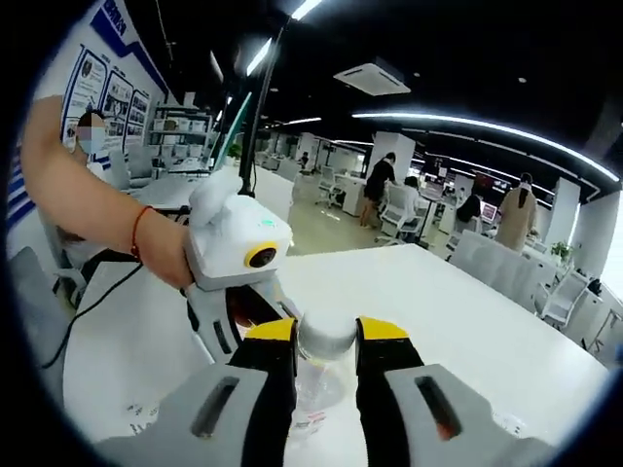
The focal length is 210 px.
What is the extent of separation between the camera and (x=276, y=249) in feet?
0.484

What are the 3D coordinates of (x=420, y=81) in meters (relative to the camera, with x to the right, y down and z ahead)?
(1.540, -2.313, 2.383)

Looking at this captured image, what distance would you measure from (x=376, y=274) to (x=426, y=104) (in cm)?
406.5

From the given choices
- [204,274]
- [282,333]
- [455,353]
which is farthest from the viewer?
[455,353]

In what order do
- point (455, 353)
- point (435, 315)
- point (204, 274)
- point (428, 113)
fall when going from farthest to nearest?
point (428, 113), point (435, 315), point (455, 353), point (204, 274)

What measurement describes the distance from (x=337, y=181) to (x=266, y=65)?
4.430m

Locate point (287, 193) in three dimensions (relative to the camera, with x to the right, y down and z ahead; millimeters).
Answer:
(-350, -336, 2010)

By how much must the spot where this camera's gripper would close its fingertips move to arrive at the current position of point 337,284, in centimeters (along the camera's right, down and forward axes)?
(2.4, 8.5, 36.0)

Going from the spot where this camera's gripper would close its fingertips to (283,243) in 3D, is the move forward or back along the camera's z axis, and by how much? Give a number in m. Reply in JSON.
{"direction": "forward", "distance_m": 0.021}

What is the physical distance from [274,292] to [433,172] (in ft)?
11.628

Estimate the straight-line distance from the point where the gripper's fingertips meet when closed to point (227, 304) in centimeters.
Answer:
8.5

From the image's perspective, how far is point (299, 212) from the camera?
384.3 centimetres

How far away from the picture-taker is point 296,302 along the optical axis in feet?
1.294

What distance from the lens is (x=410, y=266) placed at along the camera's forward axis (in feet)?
2.203

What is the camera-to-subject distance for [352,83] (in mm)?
2848

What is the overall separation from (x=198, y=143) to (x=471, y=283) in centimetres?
469.0

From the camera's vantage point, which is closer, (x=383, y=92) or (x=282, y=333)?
(x=282, y=333)

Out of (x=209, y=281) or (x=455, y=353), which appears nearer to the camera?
(x=209, y=281)

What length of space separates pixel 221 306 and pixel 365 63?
3.068 m

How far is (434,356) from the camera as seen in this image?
0.289 m

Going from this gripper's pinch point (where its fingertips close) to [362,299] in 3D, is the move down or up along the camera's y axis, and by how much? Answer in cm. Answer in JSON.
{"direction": "down", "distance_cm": 11.1}

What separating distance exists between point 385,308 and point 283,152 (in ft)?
17.655

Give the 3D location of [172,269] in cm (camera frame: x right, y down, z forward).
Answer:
(-13.1, 3.7, 14.2)

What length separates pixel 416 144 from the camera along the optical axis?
5092 mm

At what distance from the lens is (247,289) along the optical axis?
16.7 centimetres

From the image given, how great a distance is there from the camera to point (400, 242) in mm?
2983

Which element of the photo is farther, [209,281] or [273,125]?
[273,125]
